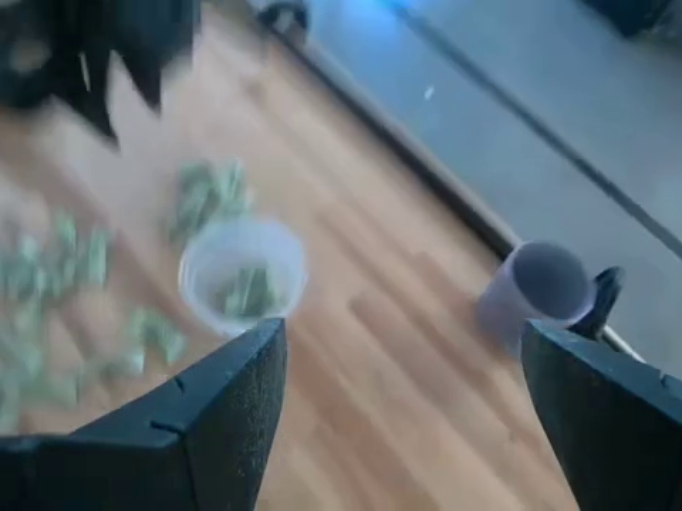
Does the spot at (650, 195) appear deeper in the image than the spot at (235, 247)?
Yep
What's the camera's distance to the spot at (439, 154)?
I'd say 1.75 m.
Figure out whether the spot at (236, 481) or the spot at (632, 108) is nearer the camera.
The closer one is the spot at (236, 481).
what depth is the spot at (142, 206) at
Estimated at 0.51 m.
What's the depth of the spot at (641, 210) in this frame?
About 1.76 m.
